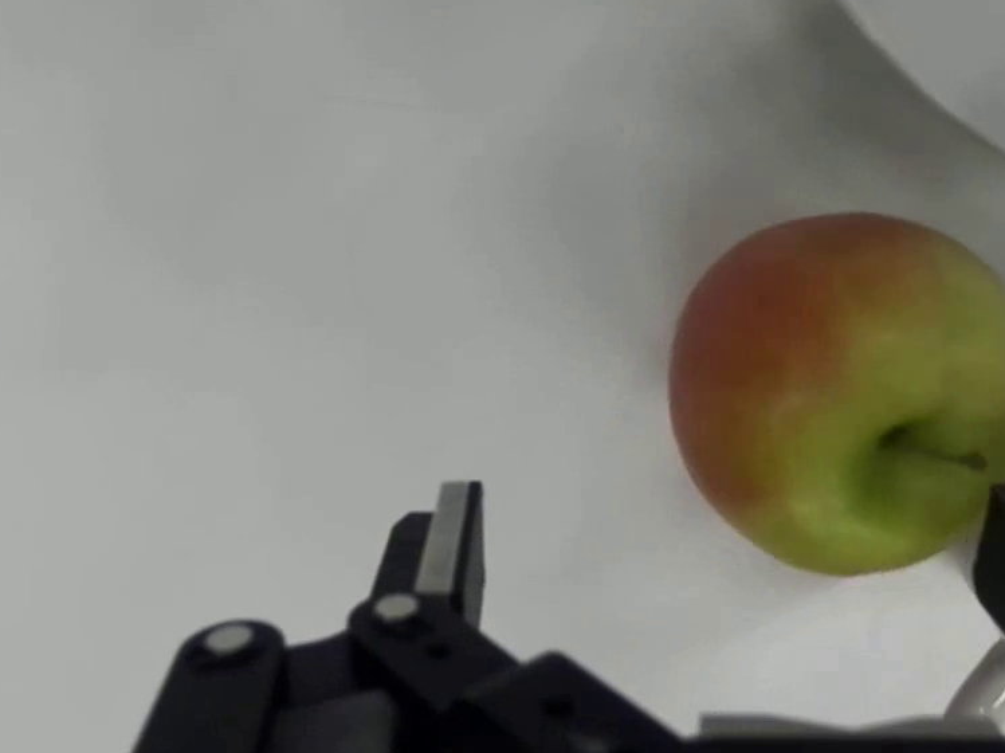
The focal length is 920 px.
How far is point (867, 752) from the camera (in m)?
0.087
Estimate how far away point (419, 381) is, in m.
0.210
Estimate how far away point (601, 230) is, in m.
0.201
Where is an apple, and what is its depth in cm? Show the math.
Location: (840, 389)
Opposite edges: (741, 534), (955, 240)
Apparent size = √((955 − 741)² + (534 − 240)²) = 364 px
True size ≈ 6.3 cm
Depth = focal length × true size ÷ apparent size = 920 × 6.3 ÷ 364 = 15.9 cm
